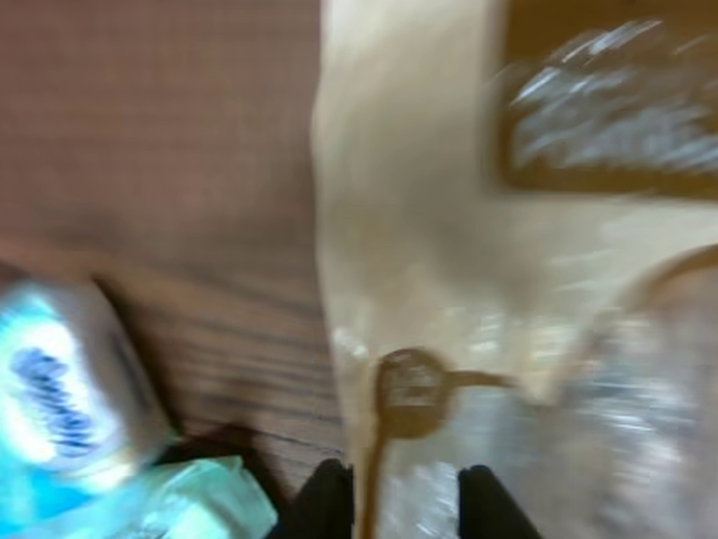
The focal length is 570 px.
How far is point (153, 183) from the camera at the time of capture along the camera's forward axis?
16.7cm

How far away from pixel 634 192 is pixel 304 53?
95 mm

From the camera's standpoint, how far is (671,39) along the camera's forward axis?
0.137 meters

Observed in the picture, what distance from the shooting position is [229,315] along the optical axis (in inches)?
6.67

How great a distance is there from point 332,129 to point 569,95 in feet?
0.208

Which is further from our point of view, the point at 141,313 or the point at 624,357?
the point at 141,313

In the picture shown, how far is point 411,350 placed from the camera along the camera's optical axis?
0.158 meters

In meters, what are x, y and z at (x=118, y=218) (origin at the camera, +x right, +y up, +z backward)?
(-0.068, 0.014, -0.170)

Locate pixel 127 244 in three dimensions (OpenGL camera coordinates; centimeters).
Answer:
(-6.5, 0.7, -17.0)

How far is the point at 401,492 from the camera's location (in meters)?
0.154

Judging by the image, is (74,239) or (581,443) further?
(74,239)

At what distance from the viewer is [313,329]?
6.57 inches

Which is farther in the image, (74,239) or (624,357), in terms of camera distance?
(74,239)

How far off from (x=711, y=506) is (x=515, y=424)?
5.8cm

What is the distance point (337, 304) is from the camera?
6.47 inches

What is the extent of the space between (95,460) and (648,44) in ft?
0.569

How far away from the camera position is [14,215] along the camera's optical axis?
17.3cm

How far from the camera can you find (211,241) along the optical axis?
16.7 cm

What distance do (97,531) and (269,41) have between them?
0.453ft

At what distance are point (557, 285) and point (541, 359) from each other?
0.81 inches

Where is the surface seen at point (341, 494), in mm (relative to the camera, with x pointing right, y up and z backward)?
(-2, -31, -79)
